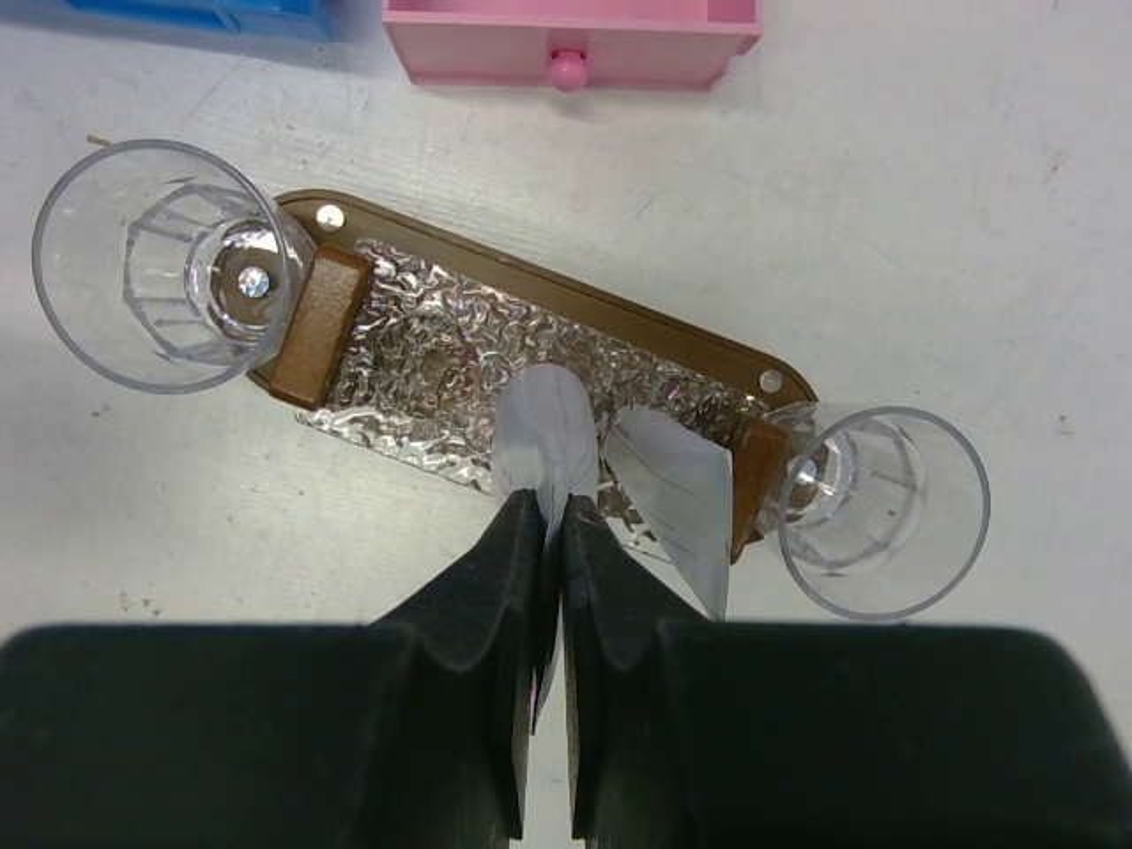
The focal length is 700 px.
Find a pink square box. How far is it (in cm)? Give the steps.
Pixel: (568, 45)
Opposite edges: (395, 45), (750, 45)
Size in the image = 750 - 395 = 355 px
Real size ≈ 14.7 cm
Depth = focal length * real size / size in the image = 700 * 14.7 / 355 = 29.0 cm
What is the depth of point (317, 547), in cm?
36.5
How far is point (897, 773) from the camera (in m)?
0.029
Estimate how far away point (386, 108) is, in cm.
33.5
